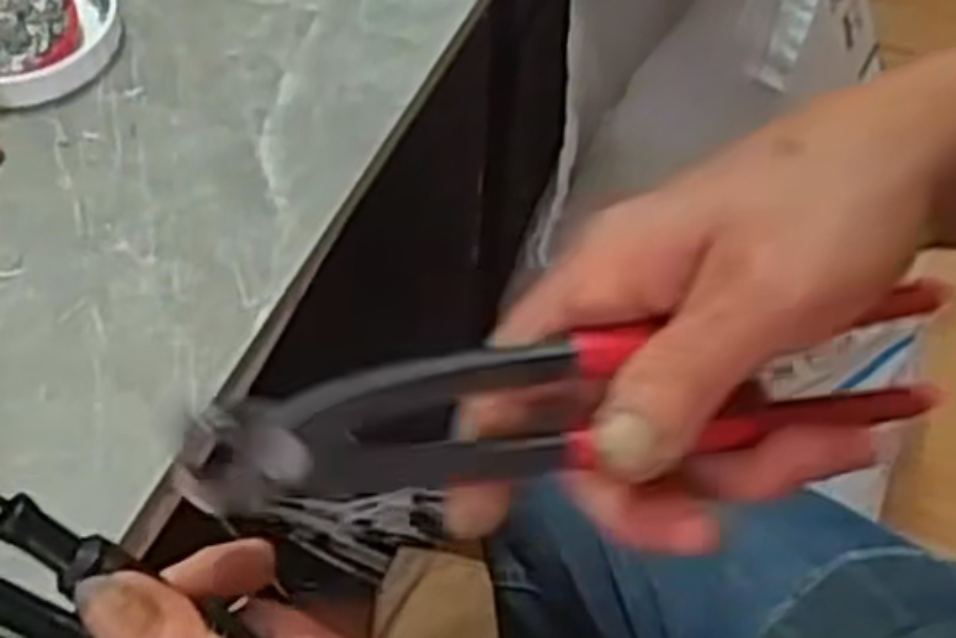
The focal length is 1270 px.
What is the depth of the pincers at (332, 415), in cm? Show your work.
Edges: (189, 498), (927, 390)
Real size ≈ 18.6 cm
Size in the image = √((927 − 189)² + (498 − 390)²) = 746 px
Depth = focal length × real size / size in the image = 1270 × 18.6 / 746 = 31.7 cm
